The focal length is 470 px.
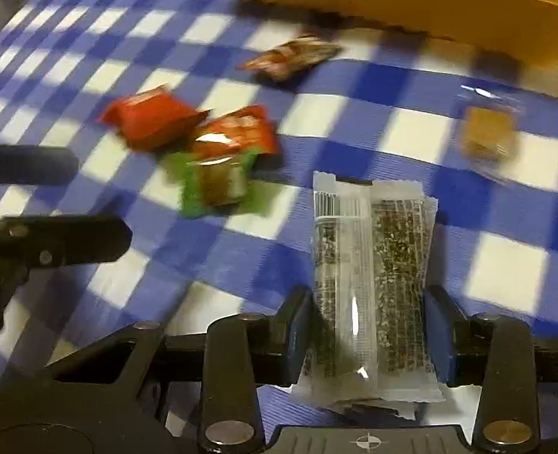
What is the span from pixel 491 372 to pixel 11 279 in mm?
131

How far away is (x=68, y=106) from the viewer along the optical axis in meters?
0.301

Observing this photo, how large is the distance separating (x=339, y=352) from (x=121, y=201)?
155 millimetres

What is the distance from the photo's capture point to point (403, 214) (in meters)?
0.150

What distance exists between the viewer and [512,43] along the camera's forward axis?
20.3 cm

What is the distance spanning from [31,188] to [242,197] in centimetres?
15.0

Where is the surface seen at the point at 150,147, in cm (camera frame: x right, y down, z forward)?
(-6.5, -3.8, 23.1)

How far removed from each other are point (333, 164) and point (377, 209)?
6.6cm

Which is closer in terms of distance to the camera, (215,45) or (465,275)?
(465,275)

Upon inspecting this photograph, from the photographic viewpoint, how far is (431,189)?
0.630ft

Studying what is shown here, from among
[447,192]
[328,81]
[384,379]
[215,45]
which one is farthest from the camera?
[215,45]

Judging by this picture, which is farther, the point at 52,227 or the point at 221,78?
the point at 221,78

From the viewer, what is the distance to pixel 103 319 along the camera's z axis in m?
0.209

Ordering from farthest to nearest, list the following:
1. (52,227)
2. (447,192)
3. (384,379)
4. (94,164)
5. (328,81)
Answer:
(94,164) → (328,81) → (447,192) → (52,227) → (384,379)

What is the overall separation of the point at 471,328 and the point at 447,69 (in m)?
0.168

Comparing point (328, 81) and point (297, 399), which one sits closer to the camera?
point (297, 399)

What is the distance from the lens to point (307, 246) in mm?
197

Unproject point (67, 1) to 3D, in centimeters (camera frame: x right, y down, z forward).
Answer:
(-21.7, -20.9, 39.4)

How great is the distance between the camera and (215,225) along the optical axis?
0.217 metres

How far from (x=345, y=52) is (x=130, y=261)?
0.159m

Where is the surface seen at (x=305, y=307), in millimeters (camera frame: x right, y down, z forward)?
(7, 21, 124)

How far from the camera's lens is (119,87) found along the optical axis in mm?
293

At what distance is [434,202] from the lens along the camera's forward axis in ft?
0.538
